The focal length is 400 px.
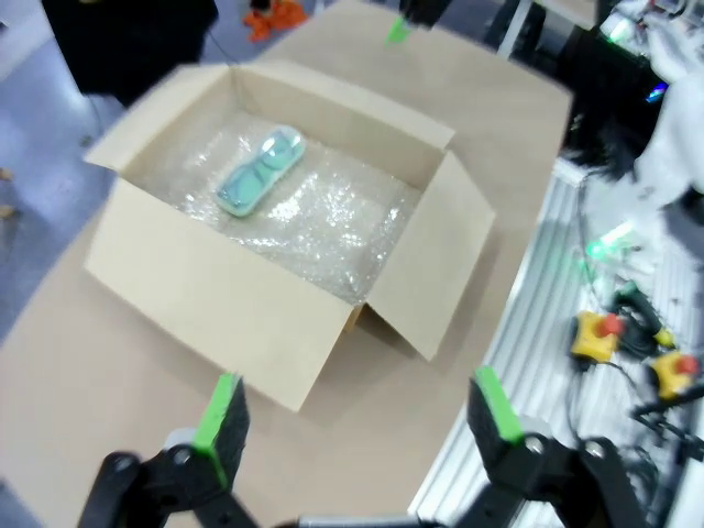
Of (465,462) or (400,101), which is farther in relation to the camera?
(400,101)

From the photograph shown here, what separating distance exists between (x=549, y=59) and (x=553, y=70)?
0.344 feet

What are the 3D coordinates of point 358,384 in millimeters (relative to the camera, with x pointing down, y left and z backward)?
(137, -8, -464)

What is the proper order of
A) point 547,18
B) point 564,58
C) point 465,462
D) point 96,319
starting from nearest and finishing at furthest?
point 96,319, point 465,462, point 564,58, point 547,18

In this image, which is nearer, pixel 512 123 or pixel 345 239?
pixel 345 239

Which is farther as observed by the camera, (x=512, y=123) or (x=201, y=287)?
(x=512, y=123)

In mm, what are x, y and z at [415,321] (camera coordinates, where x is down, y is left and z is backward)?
(56, -69, -429)

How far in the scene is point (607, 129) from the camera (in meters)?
2.07

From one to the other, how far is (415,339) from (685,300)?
2.763ft

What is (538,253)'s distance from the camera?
752 mm

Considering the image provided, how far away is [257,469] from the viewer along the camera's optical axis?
0.41 meters

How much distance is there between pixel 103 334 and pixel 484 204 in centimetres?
54.6

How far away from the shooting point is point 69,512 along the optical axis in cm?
34.4

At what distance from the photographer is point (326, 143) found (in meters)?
0.60

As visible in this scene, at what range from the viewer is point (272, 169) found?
1.806 feet

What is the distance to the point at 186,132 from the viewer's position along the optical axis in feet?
1.73

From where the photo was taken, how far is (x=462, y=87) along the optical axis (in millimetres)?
716

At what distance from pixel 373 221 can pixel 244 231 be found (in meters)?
0.18

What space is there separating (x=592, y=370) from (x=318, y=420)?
54.6 cm

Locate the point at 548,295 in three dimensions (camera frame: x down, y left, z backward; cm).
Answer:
(4.9, -38.4, -71.3)

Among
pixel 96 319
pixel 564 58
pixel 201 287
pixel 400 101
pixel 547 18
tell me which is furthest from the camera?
pixel 547 18

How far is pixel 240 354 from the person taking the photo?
0.41 metres

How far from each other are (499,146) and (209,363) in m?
0.58
